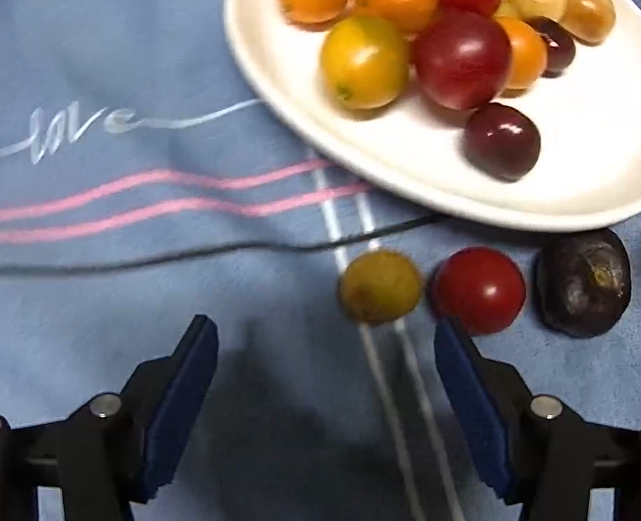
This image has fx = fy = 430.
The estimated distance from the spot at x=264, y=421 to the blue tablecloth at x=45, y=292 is 10.2 cm.
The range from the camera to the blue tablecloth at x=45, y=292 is 15.1 cm.
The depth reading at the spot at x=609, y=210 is 13.3 cm.
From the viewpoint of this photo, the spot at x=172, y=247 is 15.9 cm away.
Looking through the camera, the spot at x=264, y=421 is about 14.1 cm away.
